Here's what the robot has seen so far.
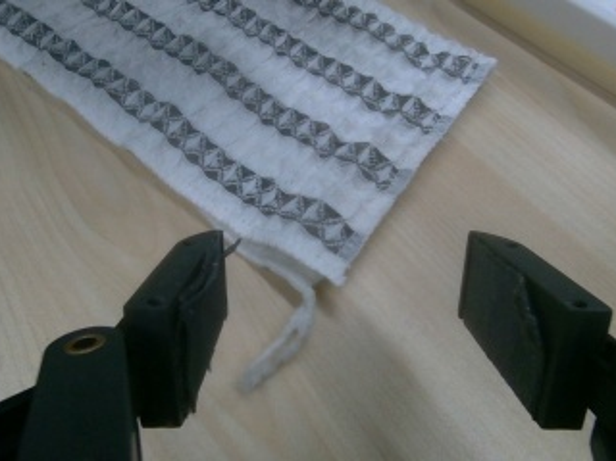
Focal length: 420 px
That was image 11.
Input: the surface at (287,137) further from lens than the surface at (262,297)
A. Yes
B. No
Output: A
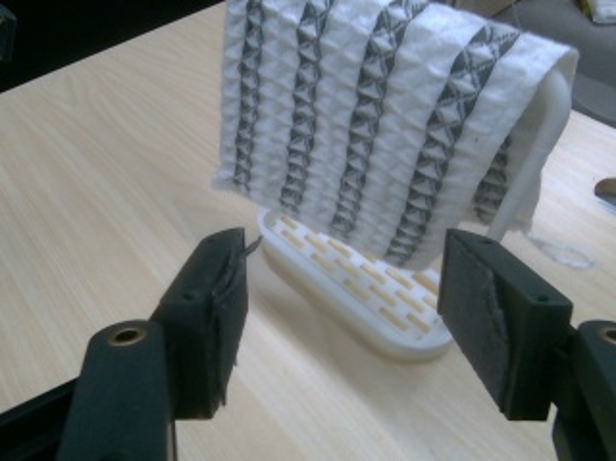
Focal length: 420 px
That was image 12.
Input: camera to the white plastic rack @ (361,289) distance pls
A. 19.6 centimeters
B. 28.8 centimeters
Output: B
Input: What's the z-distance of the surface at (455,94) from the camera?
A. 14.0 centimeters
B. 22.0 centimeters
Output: A
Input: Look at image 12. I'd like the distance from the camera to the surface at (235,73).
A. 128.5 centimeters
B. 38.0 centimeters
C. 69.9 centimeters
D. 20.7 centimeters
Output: D
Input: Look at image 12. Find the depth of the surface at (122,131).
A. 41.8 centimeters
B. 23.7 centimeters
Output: A
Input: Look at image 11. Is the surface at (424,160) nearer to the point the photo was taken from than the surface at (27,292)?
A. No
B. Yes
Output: A
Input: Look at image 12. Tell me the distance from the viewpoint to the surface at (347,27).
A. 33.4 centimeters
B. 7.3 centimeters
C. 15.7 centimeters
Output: C
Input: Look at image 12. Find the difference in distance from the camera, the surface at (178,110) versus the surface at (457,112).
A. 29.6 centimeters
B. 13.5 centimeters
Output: A
